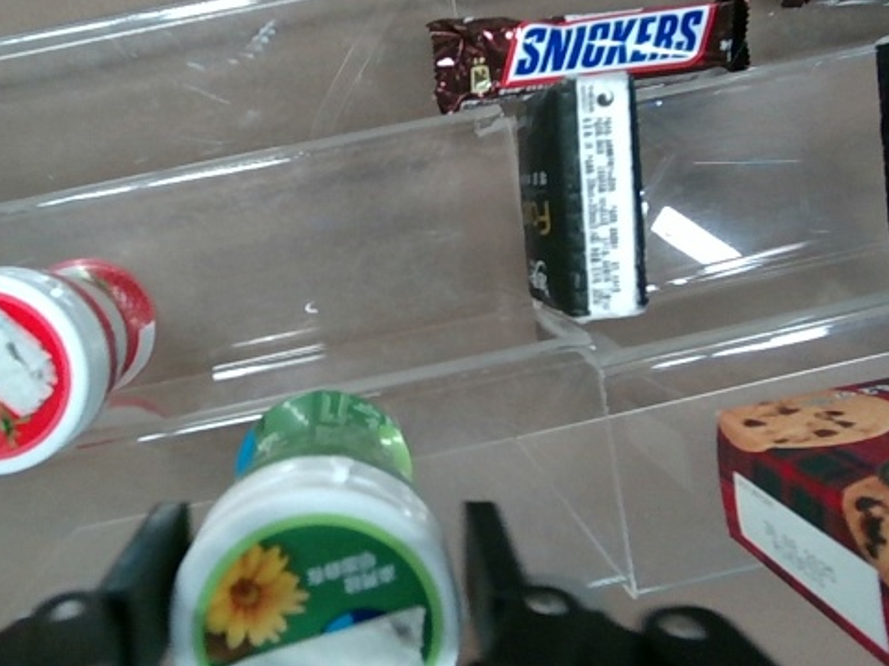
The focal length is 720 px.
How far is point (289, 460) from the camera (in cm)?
14.3
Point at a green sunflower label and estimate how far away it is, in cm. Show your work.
Position in the image: (320, 614)
Edge pixels: (198, 622), (441, 622)
Size in pixels = 441 − 198 = 243 px
Real size ≈ 4.4 cm
Depth = focal length × real size ÷ size in pixels = 720 × 4.4 ÷ 243 = 13.0 cm
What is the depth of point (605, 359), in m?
0.227
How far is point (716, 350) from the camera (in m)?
0.225
